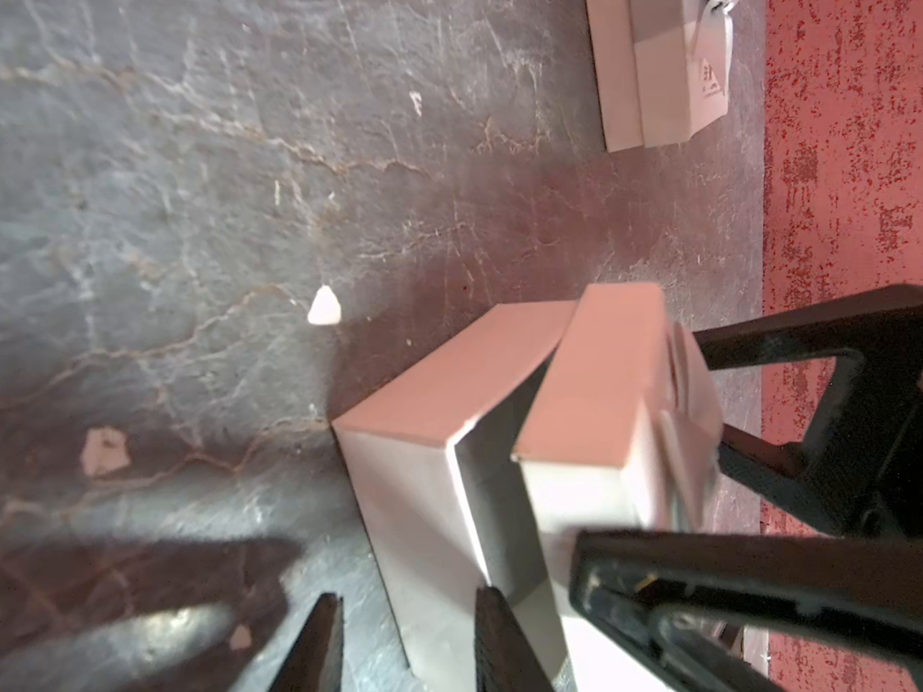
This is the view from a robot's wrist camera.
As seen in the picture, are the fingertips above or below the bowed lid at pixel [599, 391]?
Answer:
The fingertips appear below the bowed lid at pixel [599, 391] in the picture.
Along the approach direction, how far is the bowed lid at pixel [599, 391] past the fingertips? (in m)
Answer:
About 0.017 m along the axis.
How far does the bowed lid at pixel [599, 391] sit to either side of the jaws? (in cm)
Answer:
Something like 3.6 cm right.
